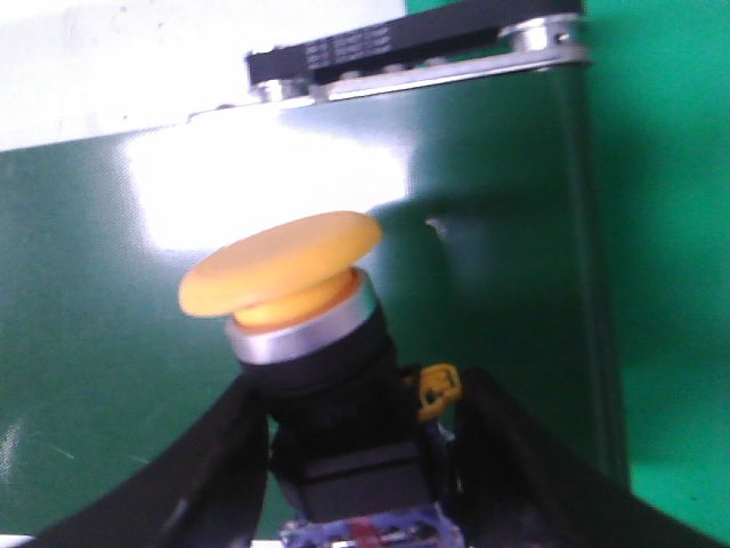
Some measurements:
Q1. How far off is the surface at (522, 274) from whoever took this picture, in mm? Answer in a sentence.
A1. The camera sees the surface at (522, 274) at a depth of 175 millimetres.

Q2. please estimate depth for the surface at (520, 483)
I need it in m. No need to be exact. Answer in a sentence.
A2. The surface at (520, 483) lies at roughly 0.08 metres from the camera.

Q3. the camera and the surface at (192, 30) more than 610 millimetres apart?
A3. No.

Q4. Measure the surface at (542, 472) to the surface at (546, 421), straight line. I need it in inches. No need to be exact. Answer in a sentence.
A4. The segment joining the surface at (542, 472) and the surface at (546, 421) has a length of 5 inches.

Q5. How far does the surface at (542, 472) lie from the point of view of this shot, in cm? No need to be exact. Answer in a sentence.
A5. Relative to the camera, the surface at (542, 472) sits at a depth of 7 centimetres.

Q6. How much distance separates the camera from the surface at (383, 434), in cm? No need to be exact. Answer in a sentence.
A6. The range from the camera to the surface at (383, 434) is 9 centimetres.

